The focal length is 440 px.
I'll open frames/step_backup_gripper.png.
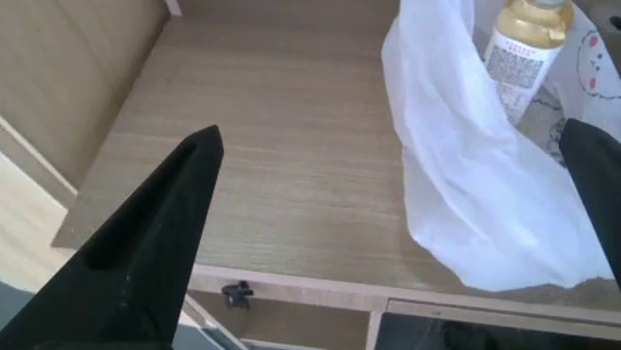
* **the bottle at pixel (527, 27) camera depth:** 36 centimeters
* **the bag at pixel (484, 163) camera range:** 35 centimeters
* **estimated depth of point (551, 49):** 37 centimeters
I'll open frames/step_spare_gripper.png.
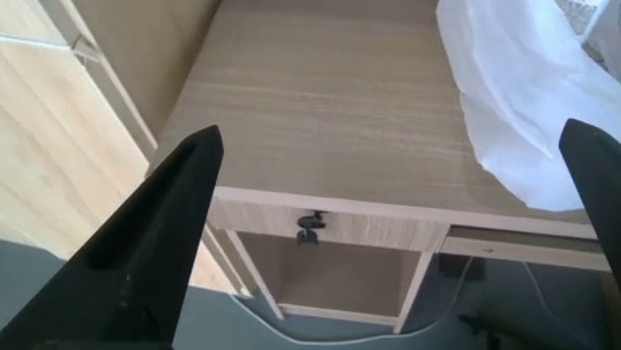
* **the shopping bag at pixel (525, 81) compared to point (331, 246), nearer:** the shopping bag at pixel (525, 81)
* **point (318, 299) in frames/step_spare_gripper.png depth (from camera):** 98 centimeters
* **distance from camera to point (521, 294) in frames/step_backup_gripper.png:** 38 centimeters
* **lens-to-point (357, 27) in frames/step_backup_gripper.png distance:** 57 centimeters
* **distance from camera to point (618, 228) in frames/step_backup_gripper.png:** 10 centimeters
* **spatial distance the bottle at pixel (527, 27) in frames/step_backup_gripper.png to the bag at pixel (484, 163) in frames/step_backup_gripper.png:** 12 centimeters
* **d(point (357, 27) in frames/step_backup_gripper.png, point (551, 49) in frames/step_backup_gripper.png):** 26 centimeters
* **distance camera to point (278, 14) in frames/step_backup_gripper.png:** 59 centimeters
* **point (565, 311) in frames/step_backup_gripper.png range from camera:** 38 centimeters
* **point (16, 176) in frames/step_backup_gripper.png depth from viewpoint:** 47 centimeters
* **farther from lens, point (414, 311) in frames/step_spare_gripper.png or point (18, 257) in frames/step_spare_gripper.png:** point (18, 257) in frames/step_spare_gripper.png
